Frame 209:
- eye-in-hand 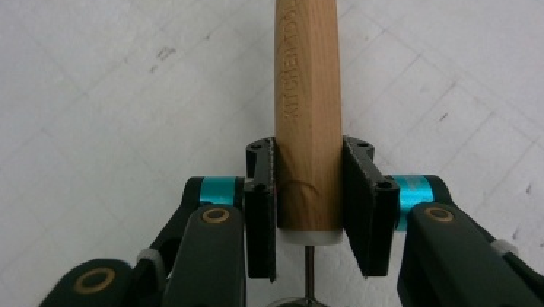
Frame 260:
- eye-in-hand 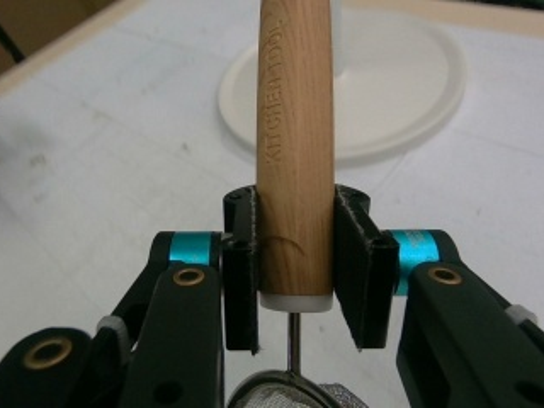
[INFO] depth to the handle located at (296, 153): 99 millimeters
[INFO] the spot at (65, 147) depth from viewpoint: 351 millimeters
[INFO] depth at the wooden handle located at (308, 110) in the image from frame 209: 97 millimeters
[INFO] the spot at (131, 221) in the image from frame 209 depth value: 130 millimeters
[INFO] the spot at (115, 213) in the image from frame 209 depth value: 131 millimeters
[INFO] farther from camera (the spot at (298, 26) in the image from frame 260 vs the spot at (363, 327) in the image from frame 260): the spot at (298, 26) in the image from frame 260
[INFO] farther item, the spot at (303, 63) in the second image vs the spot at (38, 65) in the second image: the spot at (38, 65) in the second image
